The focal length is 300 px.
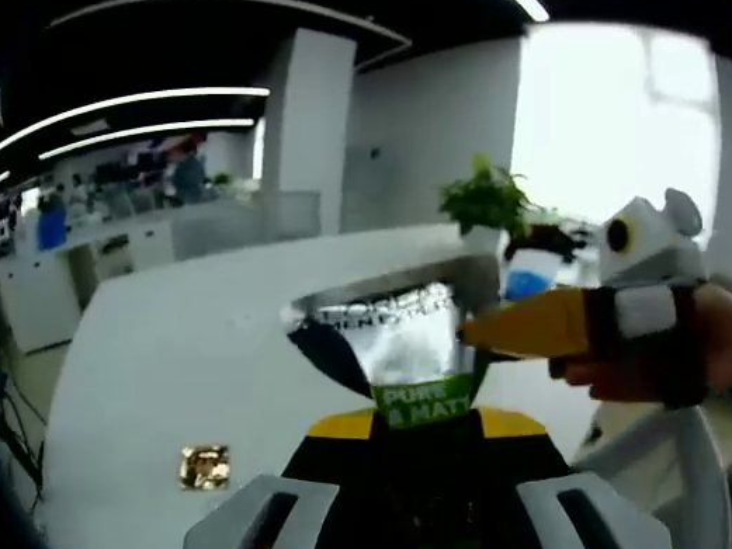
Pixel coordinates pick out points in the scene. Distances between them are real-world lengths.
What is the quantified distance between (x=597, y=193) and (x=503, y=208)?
1.465 m

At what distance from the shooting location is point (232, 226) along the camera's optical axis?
120.3 cm

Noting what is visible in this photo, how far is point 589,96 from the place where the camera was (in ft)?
4.888

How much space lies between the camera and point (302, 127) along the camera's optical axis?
2518 mm

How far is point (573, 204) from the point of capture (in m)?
1.835

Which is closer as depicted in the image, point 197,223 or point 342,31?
point 197,223

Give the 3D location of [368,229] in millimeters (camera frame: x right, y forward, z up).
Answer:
(29, 3494, 527)

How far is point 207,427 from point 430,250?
97.8cm

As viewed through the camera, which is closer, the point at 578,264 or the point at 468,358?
the point at 468,358

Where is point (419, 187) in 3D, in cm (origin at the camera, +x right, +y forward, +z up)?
(51.9, 288.2, 87.9)

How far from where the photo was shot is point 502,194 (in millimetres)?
948

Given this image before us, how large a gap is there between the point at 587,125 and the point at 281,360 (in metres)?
2.453

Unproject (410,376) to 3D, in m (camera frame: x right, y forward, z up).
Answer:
(0.019, 0.124, -0.045)

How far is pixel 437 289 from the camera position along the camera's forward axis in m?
0.149

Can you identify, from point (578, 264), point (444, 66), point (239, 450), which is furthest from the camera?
point (444, 66)

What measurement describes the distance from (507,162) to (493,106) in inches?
21.41

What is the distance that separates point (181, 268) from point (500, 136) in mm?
2451

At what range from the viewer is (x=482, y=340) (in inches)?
5.02

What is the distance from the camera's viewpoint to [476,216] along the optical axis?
37.81 inches

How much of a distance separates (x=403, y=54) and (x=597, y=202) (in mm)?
2554

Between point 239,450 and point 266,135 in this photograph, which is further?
point 266,135

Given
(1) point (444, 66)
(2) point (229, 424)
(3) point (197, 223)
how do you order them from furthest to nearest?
(1) point (444, 66) > (3) point (197, 223) > (2) point (229, 424)

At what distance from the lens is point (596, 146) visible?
62.11 inches
